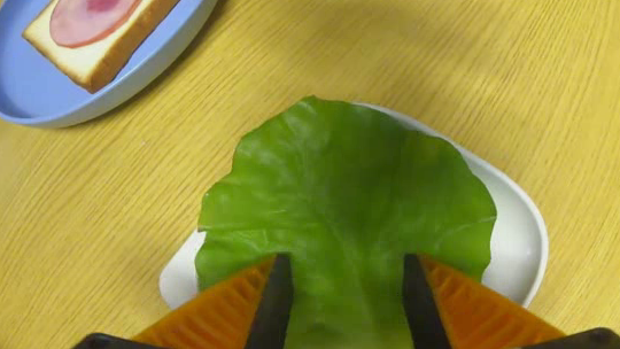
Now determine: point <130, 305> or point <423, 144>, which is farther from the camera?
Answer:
point <130, 305>
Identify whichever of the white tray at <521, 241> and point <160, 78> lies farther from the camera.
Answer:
point <160, 78>
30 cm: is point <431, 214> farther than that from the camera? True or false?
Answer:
false
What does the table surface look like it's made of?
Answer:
Wood, or a wood-grain finish
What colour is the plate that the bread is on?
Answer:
Blue
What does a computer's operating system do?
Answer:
It manages the computer's hardware and lets other programs run on it.
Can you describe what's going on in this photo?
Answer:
A gripper with two fingers is positioned over a large leaf, which looks like lettuce, resting on a dish on a table. In the upper left, a plate holds a slice of bread with a round slice of what looks like ham on top. It looks like the parts of a sandwich are laid out.
